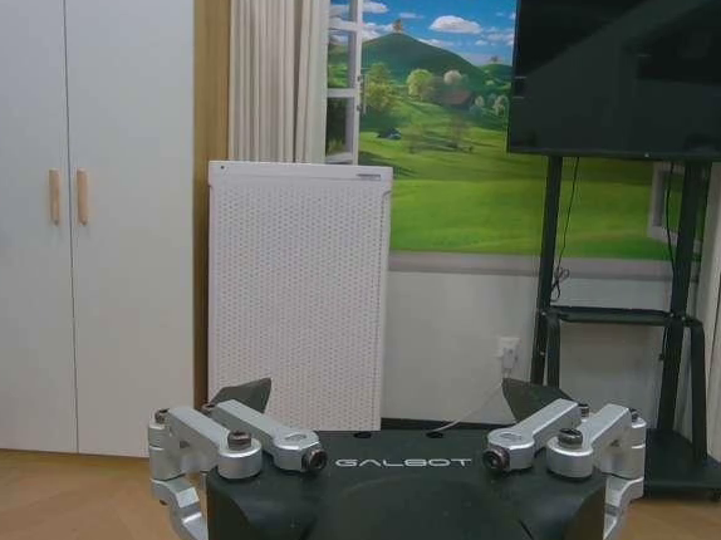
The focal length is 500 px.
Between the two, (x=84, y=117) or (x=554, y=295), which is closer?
(x=84, y=117)

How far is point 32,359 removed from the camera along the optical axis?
1.622 metres

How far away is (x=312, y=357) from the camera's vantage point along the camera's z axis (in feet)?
5.068

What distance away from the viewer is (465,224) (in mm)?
1985

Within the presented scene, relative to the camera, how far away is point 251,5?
1785 millimetres

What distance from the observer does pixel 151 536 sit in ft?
4.506

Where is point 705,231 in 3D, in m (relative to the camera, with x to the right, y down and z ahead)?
(1.329, -0.148, 1.884)

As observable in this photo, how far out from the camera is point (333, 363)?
5.063ft

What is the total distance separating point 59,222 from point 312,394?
96.8 centimetres

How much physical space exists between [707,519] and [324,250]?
4.900 ft

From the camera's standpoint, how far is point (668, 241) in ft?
6.382

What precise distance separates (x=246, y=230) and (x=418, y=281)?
2.622ft

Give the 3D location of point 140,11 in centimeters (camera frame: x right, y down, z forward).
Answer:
(-65.9, -77.2, 147.5)

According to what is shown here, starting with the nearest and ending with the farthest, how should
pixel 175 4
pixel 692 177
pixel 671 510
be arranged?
pixel 175 4
pixel 671 510
pixel 692 177

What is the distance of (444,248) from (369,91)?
2.256ft

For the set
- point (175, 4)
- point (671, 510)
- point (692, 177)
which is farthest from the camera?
point (692, 177)

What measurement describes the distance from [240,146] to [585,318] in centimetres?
139.4

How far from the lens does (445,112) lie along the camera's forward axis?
1939mm

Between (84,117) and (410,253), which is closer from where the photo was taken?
(84,117)

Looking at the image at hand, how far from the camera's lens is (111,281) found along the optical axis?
61.95 inches

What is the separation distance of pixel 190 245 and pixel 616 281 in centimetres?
162.6

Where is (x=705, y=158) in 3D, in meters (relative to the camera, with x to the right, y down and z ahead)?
(1.194, -0.385, 1.694)

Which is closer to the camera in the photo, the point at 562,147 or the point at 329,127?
the point at 562,147
